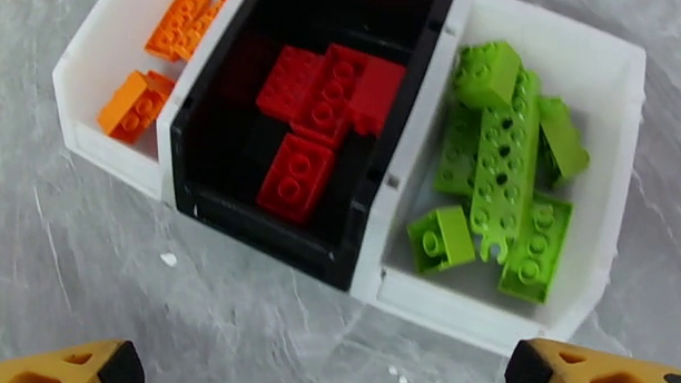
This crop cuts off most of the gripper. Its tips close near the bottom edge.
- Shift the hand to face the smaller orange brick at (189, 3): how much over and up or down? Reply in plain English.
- 112 mm to the left and 14 mm up should do it.
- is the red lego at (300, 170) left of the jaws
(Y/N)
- Y
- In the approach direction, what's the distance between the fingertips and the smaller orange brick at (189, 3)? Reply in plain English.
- I'd say 326 mm.
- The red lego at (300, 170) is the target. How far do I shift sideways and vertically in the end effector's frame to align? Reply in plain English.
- The sideways and vertical offset from the gripper's axis to the red lego at (300, 170) is 14 mm to the left and 67 mm down.
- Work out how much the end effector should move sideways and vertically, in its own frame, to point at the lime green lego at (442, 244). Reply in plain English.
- Aligning the claw with the lime green lego at (442, 244) in the end effector's frame takes 65 mm to the right and 81 mm down.
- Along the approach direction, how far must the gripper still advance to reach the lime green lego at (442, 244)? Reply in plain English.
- Estimated 137 mm.
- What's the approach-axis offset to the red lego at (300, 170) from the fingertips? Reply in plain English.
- It's 193 mm.
